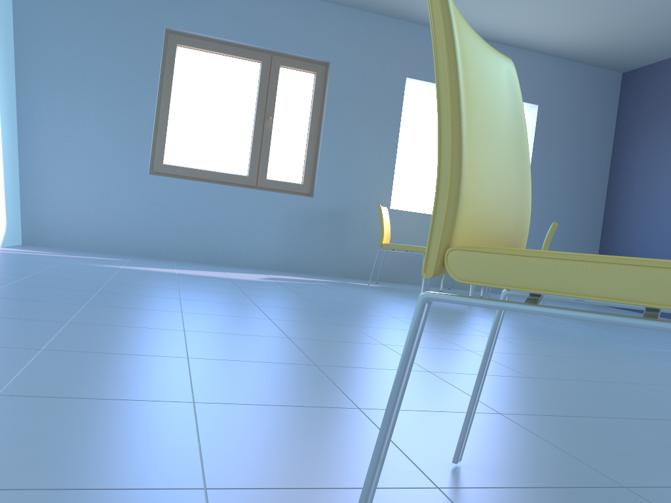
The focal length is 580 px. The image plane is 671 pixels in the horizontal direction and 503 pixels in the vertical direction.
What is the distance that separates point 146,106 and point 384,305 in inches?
113

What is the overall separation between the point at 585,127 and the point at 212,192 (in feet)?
13.0

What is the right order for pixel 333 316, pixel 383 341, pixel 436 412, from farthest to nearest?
pixel 333 316
pixel 383 341
pixel 436 412

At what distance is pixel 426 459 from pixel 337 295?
8.90 feet

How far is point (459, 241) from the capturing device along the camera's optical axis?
0.70 m

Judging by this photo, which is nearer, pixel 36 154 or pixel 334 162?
pixel 36 154

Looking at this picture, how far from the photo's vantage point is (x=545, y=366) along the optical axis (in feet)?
6.79

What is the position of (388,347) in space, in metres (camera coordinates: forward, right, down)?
(2.07, 0.19, 0.34)

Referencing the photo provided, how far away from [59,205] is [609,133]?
549 cm

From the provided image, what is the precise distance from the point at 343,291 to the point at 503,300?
3431mm

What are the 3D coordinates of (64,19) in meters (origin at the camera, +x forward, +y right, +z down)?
(4.73, -2.21, -1.89)

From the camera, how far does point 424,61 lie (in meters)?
5.61

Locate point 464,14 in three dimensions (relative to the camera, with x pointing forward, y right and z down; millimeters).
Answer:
(5209, 1160, -2129)

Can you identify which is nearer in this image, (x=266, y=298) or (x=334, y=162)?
(x=266, y=298)

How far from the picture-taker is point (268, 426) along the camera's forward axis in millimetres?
1083

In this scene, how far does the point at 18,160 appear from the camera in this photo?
470 centimetres

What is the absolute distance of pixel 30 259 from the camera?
3659 mm

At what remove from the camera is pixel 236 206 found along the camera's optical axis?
519 centimetres

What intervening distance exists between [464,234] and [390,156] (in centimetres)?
495

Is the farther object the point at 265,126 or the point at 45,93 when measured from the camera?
the point at 265,126

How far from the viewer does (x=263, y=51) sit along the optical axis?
526 cm

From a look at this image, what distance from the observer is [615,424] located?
140 cm

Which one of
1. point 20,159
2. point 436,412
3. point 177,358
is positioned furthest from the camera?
point 20,159
